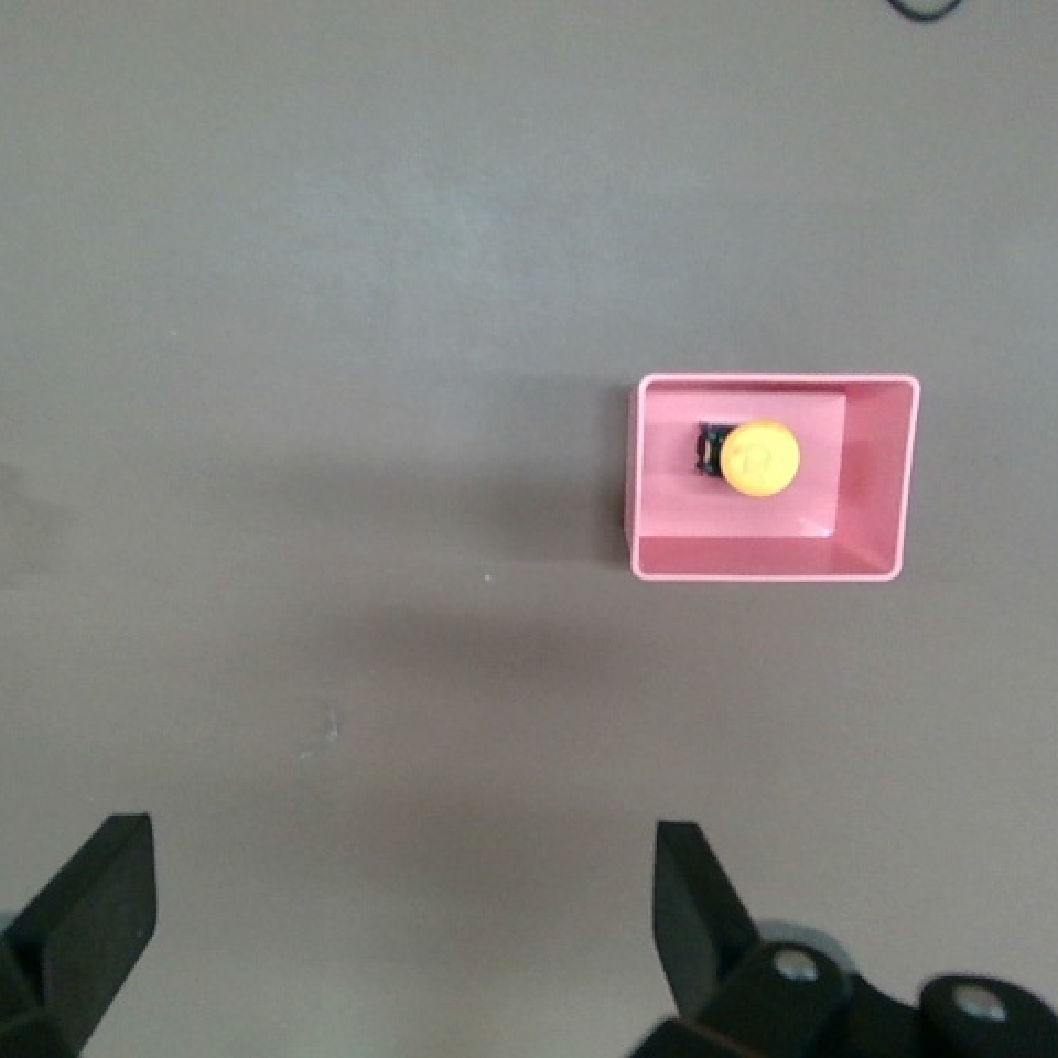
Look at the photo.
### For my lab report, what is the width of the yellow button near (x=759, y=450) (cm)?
Approx. 3.9 cm.

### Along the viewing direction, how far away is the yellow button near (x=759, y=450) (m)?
Approx. 0.429 m.

